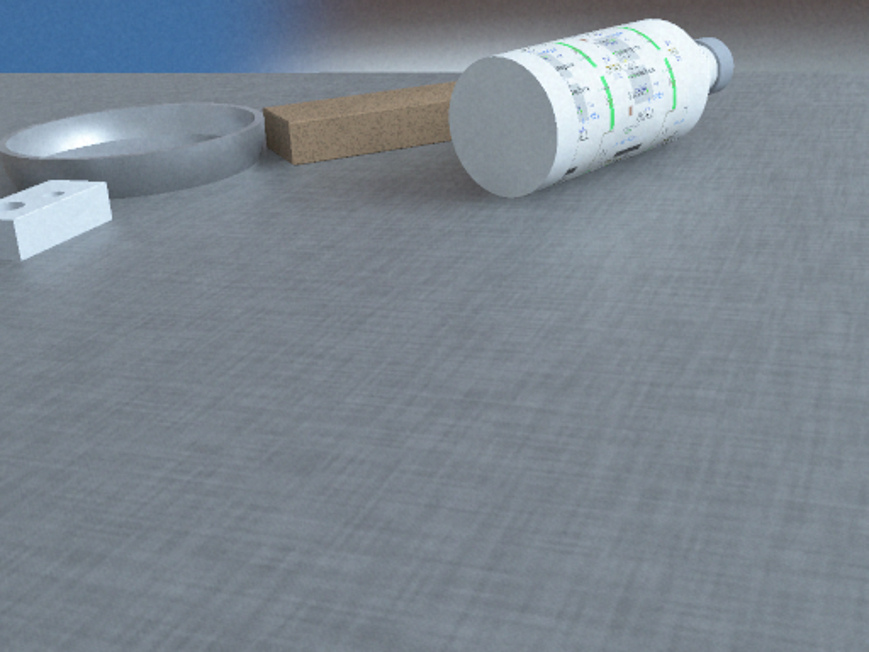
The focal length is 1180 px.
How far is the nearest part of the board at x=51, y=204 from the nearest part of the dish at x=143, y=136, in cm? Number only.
2.2
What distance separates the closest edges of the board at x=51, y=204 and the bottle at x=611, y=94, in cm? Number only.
15.7
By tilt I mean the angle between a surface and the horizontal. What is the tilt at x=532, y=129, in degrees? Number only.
90
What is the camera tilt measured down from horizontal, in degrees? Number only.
21
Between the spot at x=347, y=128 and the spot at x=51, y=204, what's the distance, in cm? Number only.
17.3
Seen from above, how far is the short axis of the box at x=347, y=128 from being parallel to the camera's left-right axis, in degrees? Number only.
68
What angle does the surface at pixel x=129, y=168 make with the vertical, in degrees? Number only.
8
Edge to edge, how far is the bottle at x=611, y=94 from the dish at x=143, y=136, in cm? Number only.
11.8
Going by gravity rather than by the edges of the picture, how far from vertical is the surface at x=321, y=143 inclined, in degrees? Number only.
0
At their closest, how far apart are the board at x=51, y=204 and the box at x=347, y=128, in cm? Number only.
11.0
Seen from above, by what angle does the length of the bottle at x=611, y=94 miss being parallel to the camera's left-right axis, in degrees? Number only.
47
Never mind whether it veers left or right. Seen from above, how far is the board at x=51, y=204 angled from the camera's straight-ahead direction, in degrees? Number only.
24
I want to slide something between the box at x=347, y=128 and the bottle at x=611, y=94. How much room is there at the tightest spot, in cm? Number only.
4.8
